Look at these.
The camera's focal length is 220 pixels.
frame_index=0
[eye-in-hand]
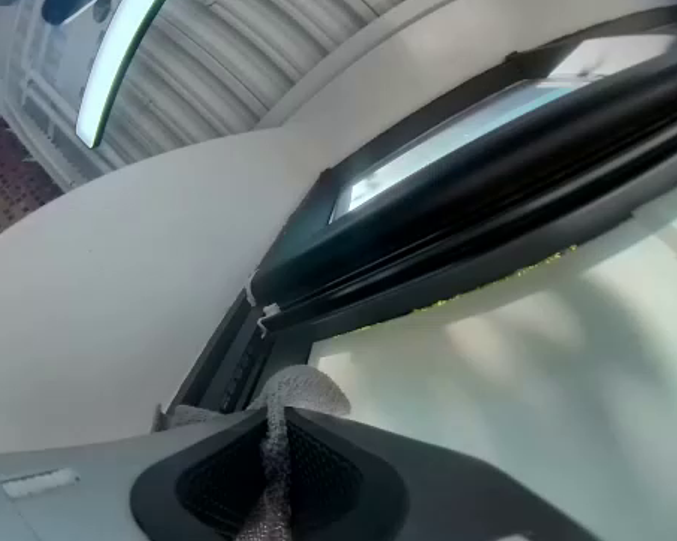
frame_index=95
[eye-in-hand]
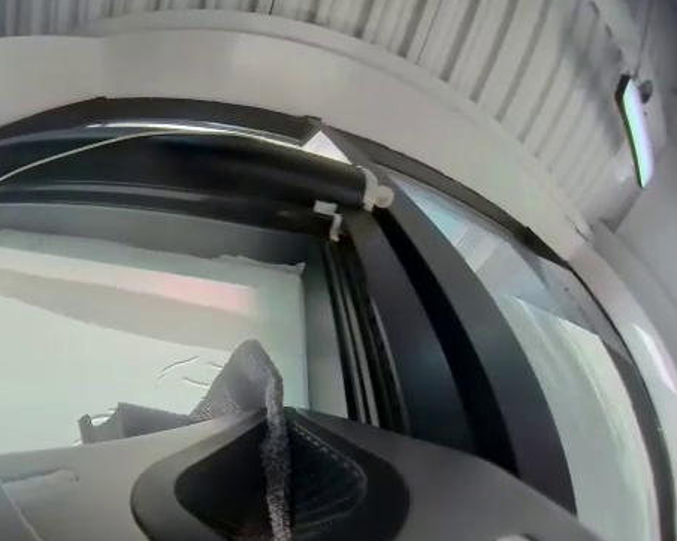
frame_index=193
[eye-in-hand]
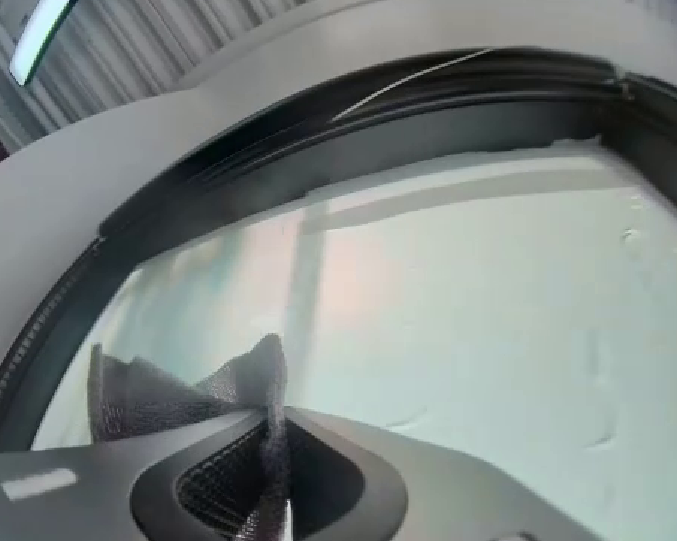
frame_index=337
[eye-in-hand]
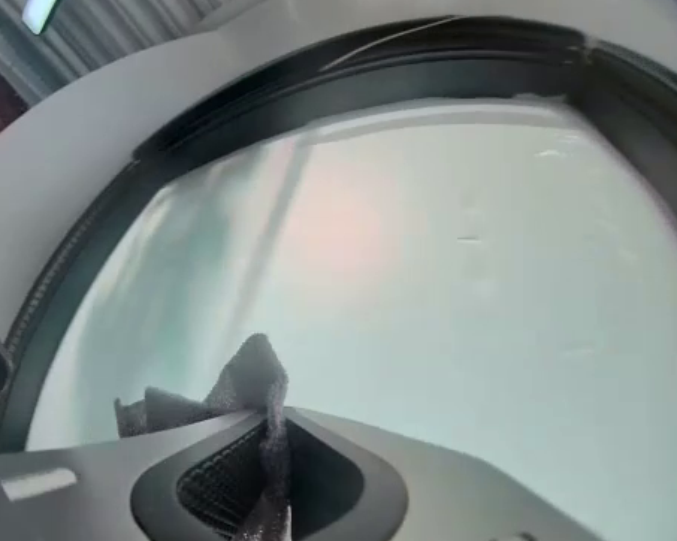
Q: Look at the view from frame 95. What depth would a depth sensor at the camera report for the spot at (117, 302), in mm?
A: 130
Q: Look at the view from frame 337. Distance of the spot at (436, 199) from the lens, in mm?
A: 175
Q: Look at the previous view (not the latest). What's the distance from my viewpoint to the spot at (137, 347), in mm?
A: 177
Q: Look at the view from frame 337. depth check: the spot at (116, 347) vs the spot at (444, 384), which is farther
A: spot at (116, 347)
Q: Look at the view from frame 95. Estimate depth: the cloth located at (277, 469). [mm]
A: 79
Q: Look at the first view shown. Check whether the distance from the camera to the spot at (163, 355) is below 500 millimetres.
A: yep
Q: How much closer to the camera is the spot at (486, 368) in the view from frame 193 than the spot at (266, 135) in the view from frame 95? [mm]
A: 673
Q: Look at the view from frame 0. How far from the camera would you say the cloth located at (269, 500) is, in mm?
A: 73
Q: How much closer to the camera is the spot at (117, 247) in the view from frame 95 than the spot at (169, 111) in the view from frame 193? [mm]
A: 443
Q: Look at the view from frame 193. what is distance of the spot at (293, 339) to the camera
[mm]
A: 145
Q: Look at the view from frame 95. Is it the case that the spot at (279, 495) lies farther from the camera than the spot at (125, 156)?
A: nope
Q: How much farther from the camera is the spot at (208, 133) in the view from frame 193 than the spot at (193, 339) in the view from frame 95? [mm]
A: 695
